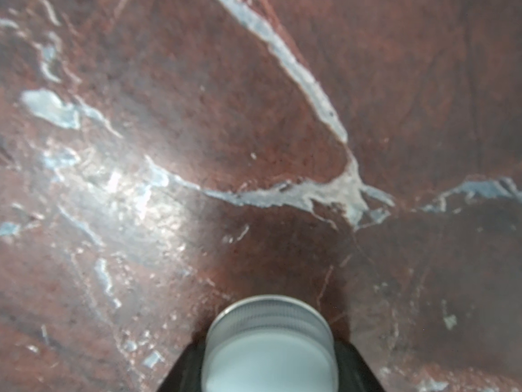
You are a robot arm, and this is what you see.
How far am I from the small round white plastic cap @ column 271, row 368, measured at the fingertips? Distance is 1.5 centimeters.
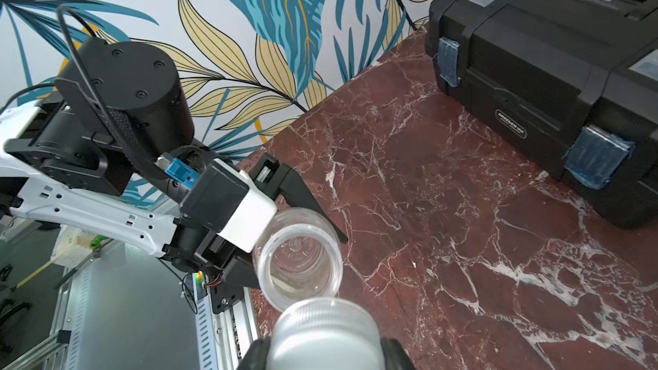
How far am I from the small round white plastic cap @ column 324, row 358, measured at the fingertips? Distance is 1.6 centimeters.
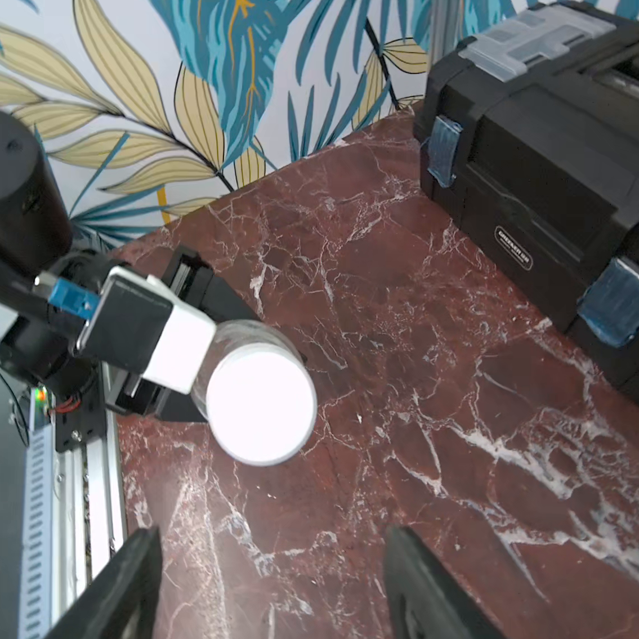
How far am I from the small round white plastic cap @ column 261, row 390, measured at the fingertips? Distance is 4.6 centimeters.
